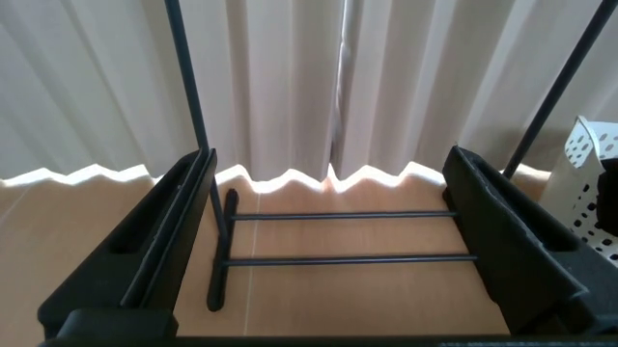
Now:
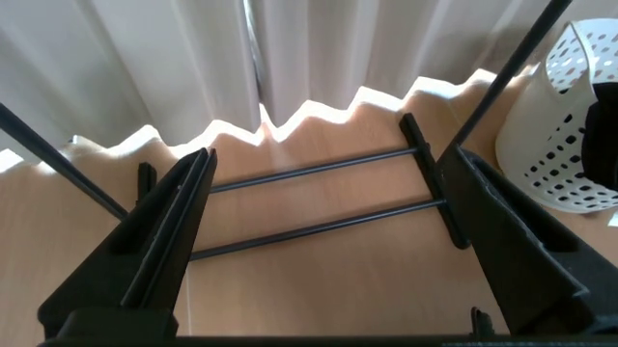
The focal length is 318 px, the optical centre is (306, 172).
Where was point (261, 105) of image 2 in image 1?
[329, 163]
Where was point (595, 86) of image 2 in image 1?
[602, 160]
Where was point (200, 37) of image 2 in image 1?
[301, 101]
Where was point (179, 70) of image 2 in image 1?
[280, 122]
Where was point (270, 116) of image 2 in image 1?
[336, 171]
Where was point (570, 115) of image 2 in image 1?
[587, 185]
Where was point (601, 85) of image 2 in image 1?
[607, 160]
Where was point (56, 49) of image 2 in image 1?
[210, 96]
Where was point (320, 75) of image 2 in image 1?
[380, 143]
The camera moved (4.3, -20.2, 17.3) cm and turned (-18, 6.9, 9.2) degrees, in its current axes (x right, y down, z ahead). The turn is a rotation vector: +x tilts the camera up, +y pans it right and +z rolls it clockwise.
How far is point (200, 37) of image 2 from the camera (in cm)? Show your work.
In image 1: (301, 101)
Lens distortion: small
Without the rotation = (301, 101) rotated by (18, -6.9, -9.2) degrees = (237, -12)
Parallax in y = -12 - 37 = -49 px
Pixels from centre = -12 - 172 = -184 px
Depth = (focal length * move down - pixels from centre * move ahead) / parallax = (318 * (-20.2) - (-184) * 17.3) / (-49) = (-6423.6 - (-3183.2)) / (-49) = -3240.4 / (-49) = 66.1 cm
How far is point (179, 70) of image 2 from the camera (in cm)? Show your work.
In image 1: (280, 122)
Lens distortion: small
Without the rotation = (280, 122) rotated by (18, -6.9, -9.2) degrees = (218, 18)
Parallax in y = 18 - 70 = -52 px
Pixels from centre = 18 - 172 = -154 px
Depth = (focal length * move down - pixels from centre * move ahead) / parallax = (318 * (-20.2) - (-154) * 17.3) / (-52) = (-6423.6 - (-2664.2)) / (-52) = -3759.4 / (-52) = 72.3 cm
